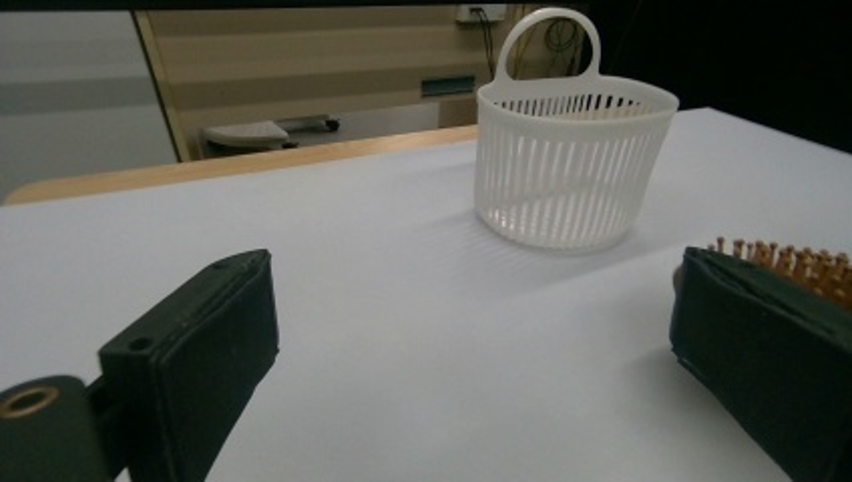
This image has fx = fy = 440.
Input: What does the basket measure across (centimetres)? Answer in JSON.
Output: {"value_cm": 12.0}
